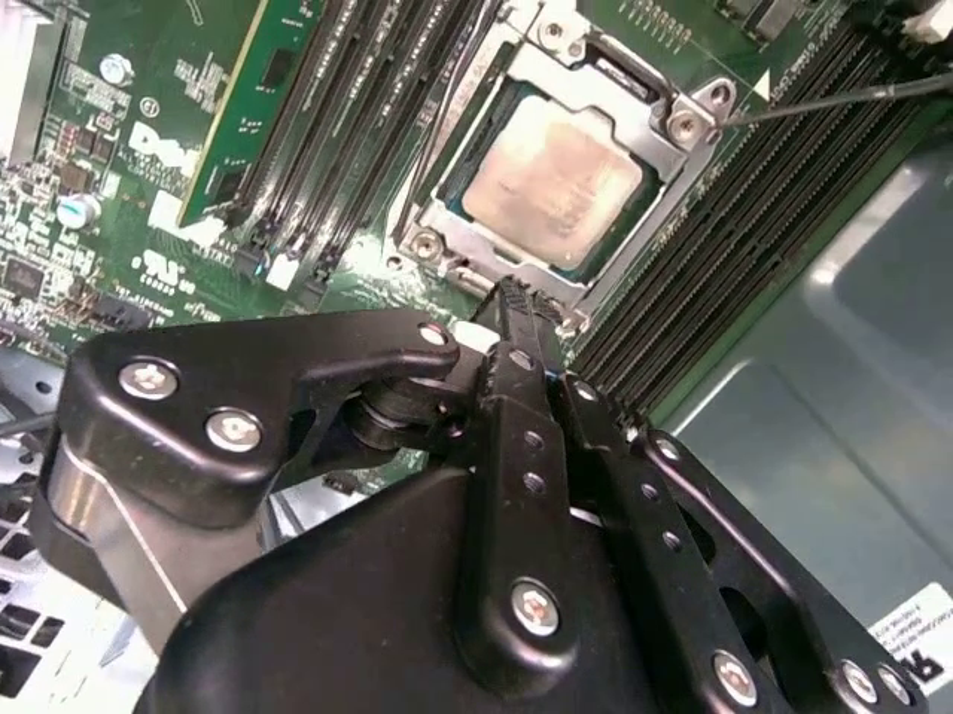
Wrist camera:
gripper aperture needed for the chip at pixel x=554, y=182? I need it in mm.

43 mm

